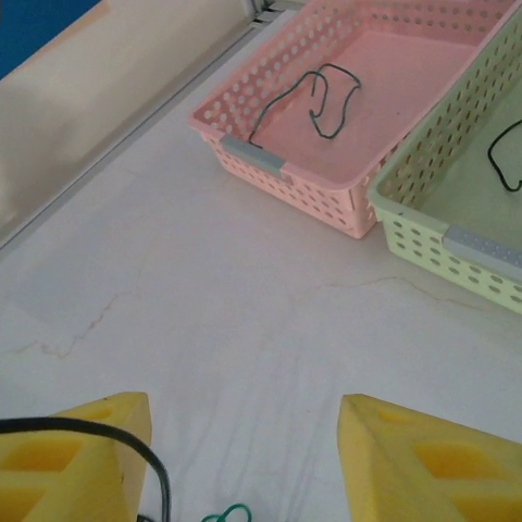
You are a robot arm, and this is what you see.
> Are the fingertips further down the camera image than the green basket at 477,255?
Yes.
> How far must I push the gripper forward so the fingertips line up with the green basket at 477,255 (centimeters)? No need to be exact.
16 cm forward.
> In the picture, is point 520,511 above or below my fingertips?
Point 520,511 appears below the fingertips in the picture.
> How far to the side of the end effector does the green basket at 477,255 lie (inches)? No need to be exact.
6 in right, roughly.
